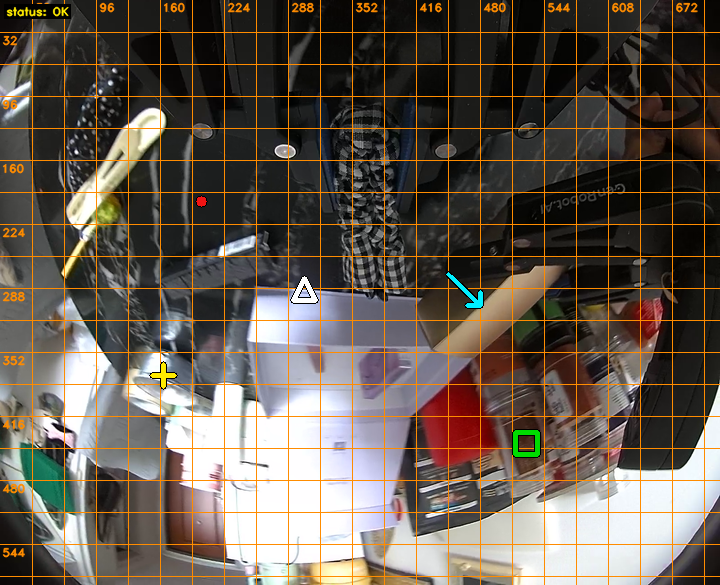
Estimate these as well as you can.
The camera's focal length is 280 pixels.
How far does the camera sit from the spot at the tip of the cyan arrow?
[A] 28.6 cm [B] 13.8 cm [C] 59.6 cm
[B]
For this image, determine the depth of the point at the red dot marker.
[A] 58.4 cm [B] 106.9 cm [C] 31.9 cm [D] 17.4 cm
[D]
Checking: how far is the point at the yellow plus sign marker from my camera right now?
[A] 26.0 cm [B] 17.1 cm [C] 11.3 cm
[A]
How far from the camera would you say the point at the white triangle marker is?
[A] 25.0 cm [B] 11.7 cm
[A]
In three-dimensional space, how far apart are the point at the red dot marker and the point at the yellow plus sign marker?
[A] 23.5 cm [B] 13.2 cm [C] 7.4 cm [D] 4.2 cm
[A]
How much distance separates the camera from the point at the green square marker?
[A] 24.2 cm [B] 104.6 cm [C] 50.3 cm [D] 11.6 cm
[A]
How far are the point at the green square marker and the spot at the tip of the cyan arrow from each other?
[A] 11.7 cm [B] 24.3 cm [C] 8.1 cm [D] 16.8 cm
[B]
